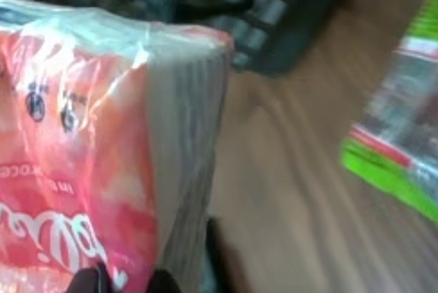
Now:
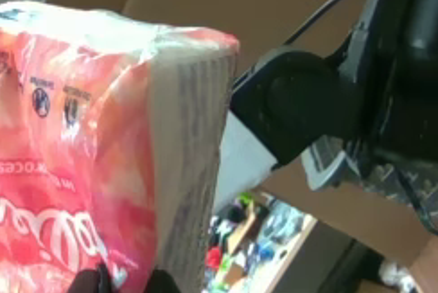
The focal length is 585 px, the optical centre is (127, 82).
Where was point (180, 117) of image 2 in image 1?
moved
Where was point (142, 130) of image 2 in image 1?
moved
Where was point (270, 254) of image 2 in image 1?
hidden
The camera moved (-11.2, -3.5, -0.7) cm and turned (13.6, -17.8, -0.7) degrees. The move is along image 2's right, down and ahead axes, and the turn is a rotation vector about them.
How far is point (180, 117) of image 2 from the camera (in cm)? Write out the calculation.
In image 1: it moved, so can't triangulate
Estimated depth ~ 9.0 cm
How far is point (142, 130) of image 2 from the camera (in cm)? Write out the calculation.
In image 1: it moved, so can't triangulate
Estimated depth ~ 8.5 cm
